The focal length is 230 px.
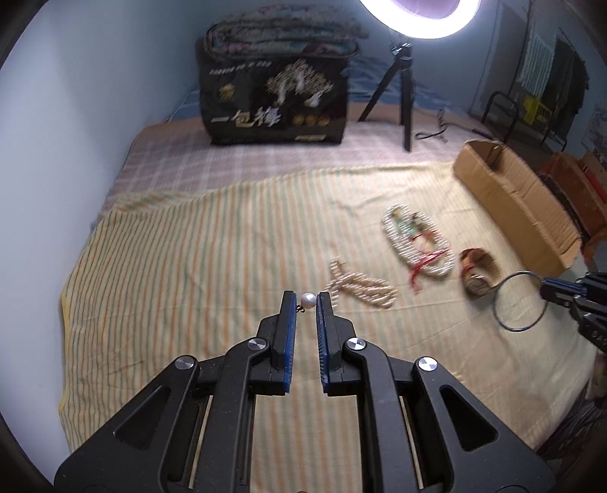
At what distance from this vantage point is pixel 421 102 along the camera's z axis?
60.3 centimetres

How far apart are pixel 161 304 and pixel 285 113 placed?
0.310m

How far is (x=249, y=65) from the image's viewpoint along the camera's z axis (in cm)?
27.4

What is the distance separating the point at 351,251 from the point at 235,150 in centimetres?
24.9

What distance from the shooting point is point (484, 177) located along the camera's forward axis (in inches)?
10.24

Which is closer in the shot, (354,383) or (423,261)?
(354,383)

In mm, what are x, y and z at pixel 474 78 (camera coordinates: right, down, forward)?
(1501, -1420, 1262)

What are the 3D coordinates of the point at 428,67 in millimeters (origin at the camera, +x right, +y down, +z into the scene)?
(973, -1345, 1265)

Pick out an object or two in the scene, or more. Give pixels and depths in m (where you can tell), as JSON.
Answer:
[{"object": "ring-light tripod", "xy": [405, 88]}, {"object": "bangle", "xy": [520, 300]}, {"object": "single pearl earring", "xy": [308, 300]}, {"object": "black bag", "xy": [273, 106], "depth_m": 0.316}]

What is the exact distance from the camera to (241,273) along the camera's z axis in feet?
0.720

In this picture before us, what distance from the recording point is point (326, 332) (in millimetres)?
84

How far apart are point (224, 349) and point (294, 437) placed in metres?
0.096

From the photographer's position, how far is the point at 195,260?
0.224 m

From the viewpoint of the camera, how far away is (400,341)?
0.185m

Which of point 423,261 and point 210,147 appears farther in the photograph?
point 210,147

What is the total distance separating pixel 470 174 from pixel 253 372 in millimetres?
384

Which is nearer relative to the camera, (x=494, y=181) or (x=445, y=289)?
(x=445, y=289)

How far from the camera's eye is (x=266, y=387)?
0.061m
